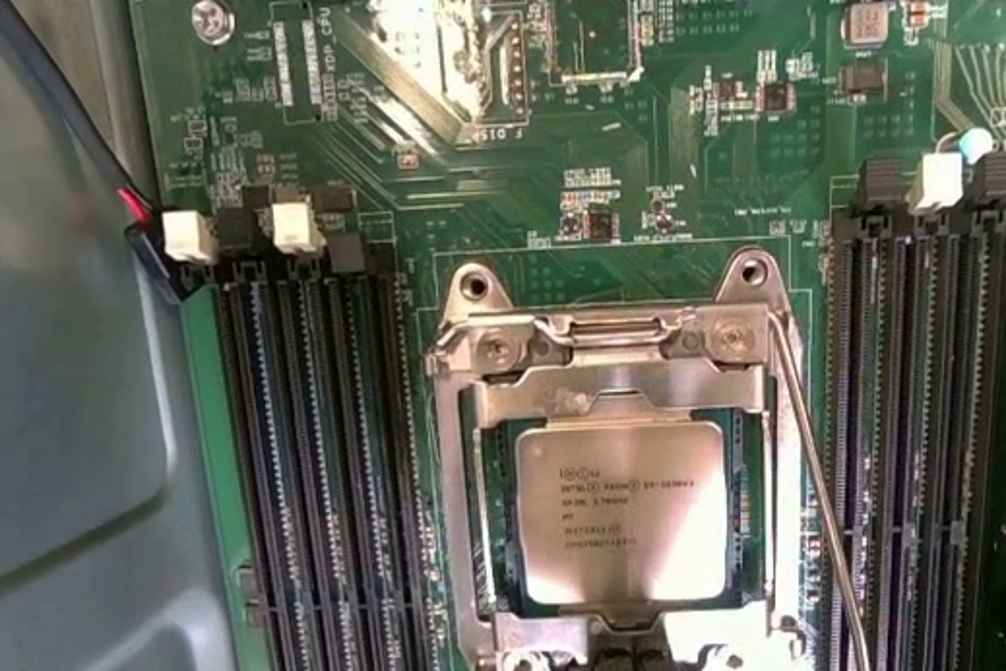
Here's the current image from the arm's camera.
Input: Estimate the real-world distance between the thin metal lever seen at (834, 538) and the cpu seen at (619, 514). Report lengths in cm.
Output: ~4.7 cm.
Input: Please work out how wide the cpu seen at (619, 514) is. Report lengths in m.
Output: ~0.044 m.
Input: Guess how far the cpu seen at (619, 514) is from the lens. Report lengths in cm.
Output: ~15.8 cm.
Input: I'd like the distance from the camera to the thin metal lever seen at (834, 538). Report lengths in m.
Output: ~0.163 m.
